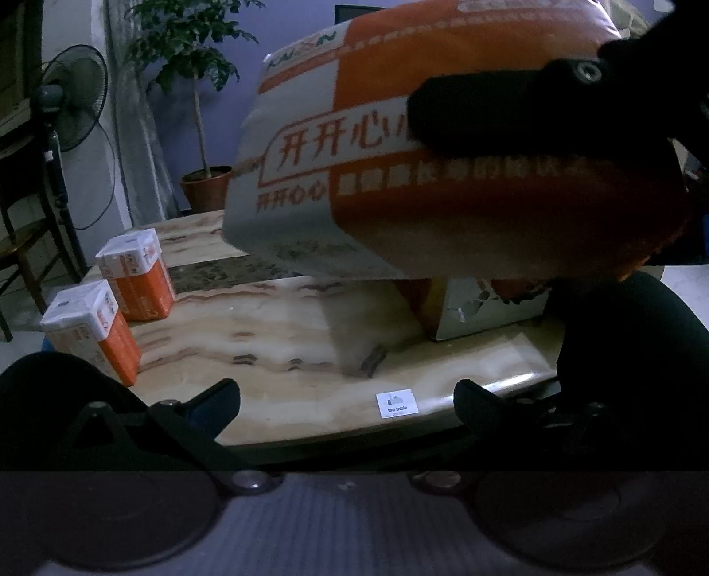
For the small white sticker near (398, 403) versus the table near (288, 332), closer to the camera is the small white sticker.
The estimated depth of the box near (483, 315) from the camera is 417 mm.
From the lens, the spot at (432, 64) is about 64 mm away.
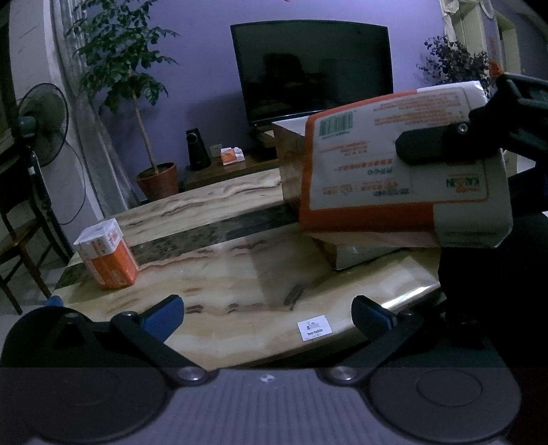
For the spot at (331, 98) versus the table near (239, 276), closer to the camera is the table near (239, 276).
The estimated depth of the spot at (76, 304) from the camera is 427 mm.
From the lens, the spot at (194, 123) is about 1541 mm away.
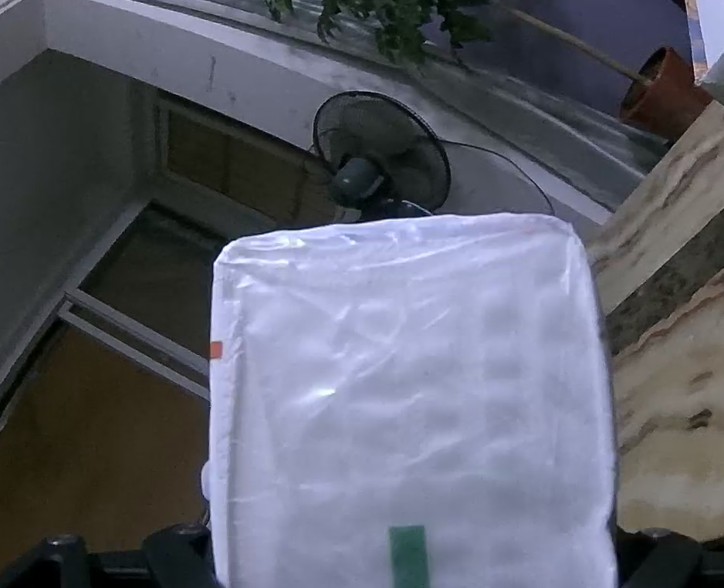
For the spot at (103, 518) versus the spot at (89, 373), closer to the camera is the spot at (103, 518).
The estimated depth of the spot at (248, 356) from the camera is 97 mm.
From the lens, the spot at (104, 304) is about 2902 mm away.
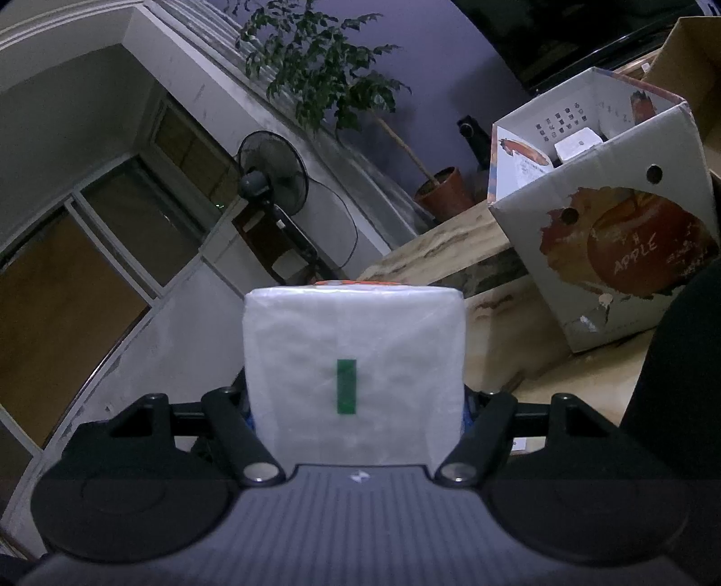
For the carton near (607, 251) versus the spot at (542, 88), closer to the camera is the carton near (607, 251).
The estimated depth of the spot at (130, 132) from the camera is 2337 mm.
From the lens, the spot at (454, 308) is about 92 mm away.
